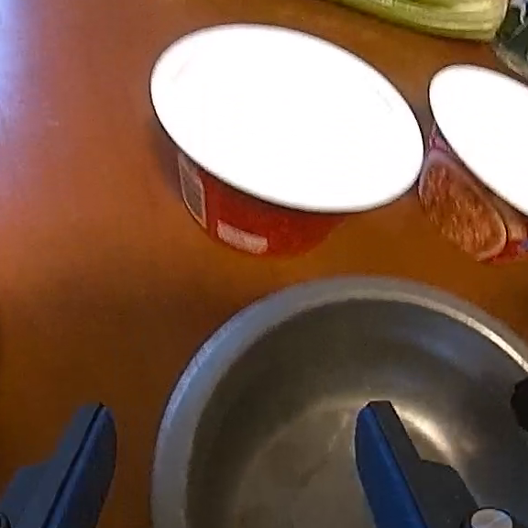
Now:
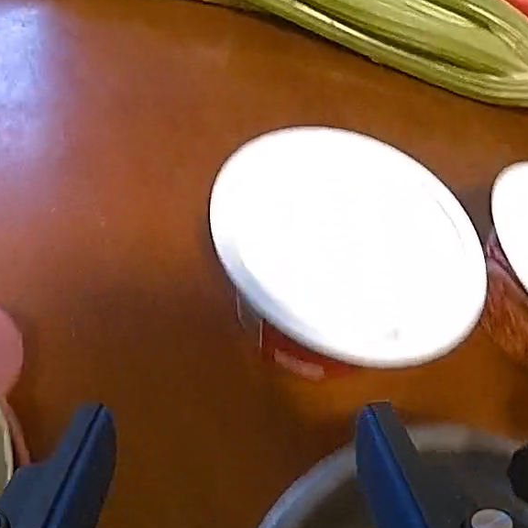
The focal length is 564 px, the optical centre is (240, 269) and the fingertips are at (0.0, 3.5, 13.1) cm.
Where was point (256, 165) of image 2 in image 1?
[199, 56]
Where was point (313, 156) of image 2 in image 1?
[254, 51]
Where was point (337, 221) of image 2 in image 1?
[276, 101]
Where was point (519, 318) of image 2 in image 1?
[464, 204]
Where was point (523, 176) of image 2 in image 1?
[465, 76]
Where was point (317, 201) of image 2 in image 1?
[256, 84]
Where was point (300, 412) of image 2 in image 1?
[245, 294]
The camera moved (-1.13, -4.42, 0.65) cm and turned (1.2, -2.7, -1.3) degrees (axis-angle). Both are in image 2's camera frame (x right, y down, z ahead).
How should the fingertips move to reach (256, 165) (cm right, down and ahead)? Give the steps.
Same point in image 1: (199, 56)
Lens distortion: too large to triangulate
Depth by eye ≈ 21.7 cm
Right of the camera = (x − centre x) × depth / focal length = (256 − 240) × 21.7 / 564 = 0.6 cm
Down from the camera = (y − centre y) × depth / focal length = (165 − 269) × 21.7 / 564 = -4.0 cm
From the fingertips = (right, down, depth) − fingertips = (0.6, -4.0, 21.7) − (0.0, 3.5, 13.1) = (0.6, -7.5, 8.6) cm
Between the fingers? no
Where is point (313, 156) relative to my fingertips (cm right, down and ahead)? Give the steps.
Same point in image 1: (254, 51)
Lens distortion: too large to triangulate
Depth by eye ≈ 22.9 cm
Right of the camera = (x − centre x) × depth / focal length = (313 − 240) × 22.9 / 564 = 3.0 cm
Down from the camera = (y − centre y) × depth / focal length = (156 − 269) × 22.9 / 564 = -4.6 cm
From the fingertips = (right, down, depth) − fingertips = (3.0, -4.6, 22.9) − (0.0, 3.5, 13.1) = (3.0, -8.1, 9.8) cm
Between the fingers? no
